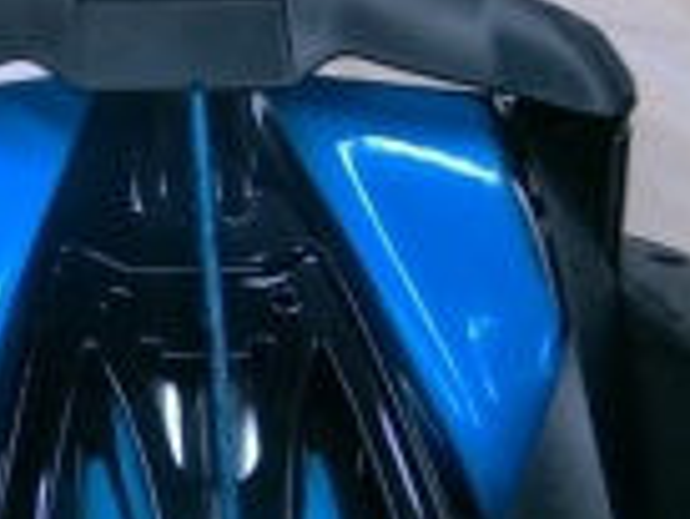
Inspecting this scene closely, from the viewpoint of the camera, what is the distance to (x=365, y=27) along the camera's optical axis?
0.08 metres

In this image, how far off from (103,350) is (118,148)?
0.046 feet

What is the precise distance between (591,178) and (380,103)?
0.02m

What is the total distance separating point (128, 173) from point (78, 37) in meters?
0.01

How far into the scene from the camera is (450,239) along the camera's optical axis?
0.08m

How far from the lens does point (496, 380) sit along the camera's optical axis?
2.99 inches

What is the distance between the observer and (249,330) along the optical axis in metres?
0.07

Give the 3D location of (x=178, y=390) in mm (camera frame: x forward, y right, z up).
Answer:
(71, -11, -9)

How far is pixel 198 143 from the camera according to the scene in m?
0.07

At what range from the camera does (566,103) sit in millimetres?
82

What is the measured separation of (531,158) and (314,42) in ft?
0.06

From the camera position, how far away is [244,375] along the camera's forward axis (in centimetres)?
7.2

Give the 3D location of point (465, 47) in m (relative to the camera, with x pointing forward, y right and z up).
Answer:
(0.082, 0.008, 0.015)

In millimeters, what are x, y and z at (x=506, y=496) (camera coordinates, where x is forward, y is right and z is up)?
(74, 10, -15)

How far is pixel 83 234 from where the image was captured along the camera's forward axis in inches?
2.85

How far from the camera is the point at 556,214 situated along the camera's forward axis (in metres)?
0.08
